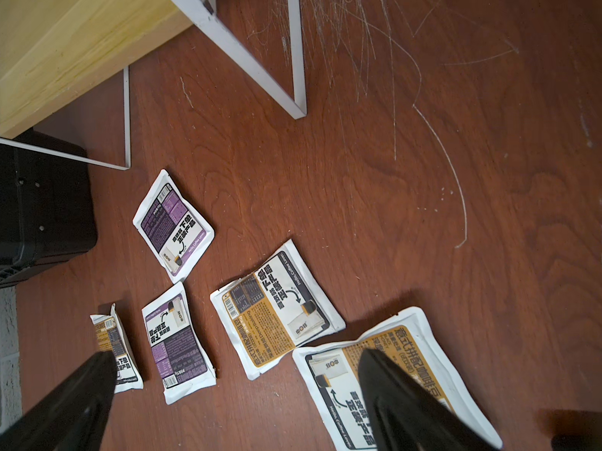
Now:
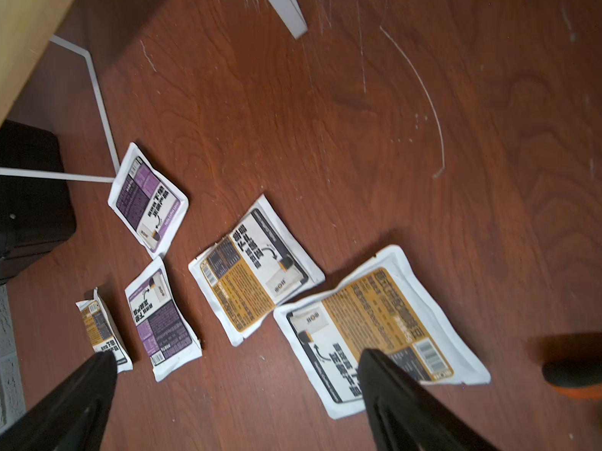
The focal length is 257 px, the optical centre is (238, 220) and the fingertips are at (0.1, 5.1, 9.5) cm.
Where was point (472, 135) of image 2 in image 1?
[494, 214]
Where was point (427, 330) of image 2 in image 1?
[443, 390]
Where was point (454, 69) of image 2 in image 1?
[480, 153]
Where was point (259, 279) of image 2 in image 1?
[281, 319]
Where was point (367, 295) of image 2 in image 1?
[387, 350]
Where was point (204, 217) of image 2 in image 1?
[229, 251]
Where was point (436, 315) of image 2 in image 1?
[452, 378]
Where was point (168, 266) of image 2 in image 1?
[189, 292]
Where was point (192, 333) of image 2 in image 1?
[208, 361]
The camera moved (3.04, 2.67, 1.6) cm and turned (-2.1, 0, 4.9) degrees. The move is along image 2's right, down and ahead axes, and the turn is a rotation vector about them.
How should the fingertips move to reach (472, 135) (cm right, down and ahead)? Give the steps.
Match in image 1: (494, 214)
Lens distortion: small, but non-square pixels can throw off triangulation
Depth: about 17.2 cm
Right of the camera: about 15.8 cm
Down from the camera: about -5.3 cm
From the fingertips = (right, down, depth) - fingertips = (15.8, -5.3, 17.2) - (0.1, 5.1, 9.5) = (15.7, -10.4, 7.7) cm
Between the fingers? no
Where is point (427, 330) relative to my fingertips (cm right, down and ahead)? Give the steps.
Match in image 1: (443, 390)
Lens distortion: small, but non-square pixels can throw off triangulation
Depth: about 18.2 cm
Right of the camera: about 13.5 cm
Down from the camera: about 7.3 cm
From the fingertips = (right, down, depth) - fingertips = (13.5, 7.3, 18.2) - (0.1, 5.1, 9.5) = (13.4, 2.2, 8.7) cm
Between the fingers? no
